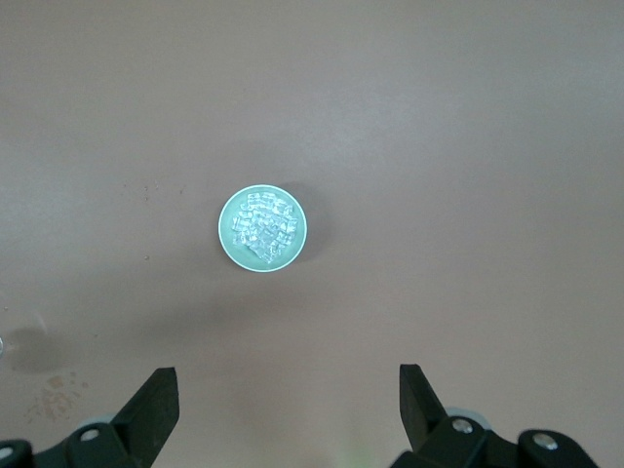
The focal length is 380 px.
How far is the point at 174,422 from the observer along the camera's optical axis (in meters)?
0.14

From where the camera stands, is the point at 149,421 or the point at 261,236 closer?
the point at 149,421

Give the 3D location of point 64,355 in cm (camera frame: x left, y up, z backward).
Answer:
(43.0, -20.7, -64.4)

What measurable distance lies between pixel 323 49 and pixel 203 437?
69.4 cm

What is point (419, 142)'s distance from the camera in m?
0.61

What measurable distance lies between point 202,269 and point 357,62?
0.42 m

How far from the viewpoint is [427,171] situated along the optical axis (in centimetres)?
61.9

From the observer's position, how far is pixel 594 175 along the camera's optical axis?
0.63 meters

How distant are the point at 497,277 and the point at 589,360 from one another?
0.790 ft

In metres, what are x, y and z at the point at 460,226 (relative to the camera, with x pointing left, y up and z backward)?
(-0.247, 0.015, -0.634)

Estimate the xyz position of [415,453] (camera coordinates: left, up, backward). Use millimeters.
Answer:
(-24, -52, -89)

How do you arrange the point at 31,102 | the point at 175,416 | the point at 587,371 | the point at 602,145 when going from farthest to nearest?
the point at 587,371
the point at 602,145
the point at 31,102
the point at 175,416

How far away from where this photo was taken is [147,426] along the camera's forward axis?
0.12 meters

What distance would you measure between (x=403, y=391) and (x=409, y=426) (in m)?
0.01

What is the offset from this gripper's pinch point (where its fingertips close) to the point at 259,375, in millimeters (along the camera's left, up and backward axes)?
(85, -186, -496)

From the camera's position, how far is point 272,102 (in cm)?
59.5

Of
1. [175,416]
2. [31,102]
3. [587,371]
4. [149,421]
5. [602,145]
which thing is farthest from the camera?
[587,371]

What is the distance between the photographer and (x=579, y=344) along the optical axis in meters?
0.67

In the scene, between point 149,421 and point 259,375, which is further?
point 259,375

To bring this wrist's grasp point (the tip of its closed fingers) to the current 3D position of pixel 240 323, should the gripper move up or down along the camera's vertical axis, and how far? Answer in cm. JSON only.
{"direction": "down", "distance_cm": 9.0}

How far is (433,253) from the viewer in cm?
63.9

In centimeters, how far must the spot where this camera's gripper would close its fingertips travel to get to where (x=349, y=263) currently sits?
47.8

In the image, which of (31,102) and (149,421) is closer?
(149,421)

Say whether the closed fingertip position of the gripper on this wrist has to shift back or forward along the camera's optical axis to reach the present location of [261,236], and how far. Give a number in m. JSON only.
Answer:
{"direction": "forward", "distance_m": 0.432}

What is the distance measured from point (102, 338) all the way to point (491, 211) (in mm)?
696

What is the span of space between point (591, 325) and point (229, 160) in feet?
2.28

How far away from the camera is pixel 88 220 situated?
61.2 cm
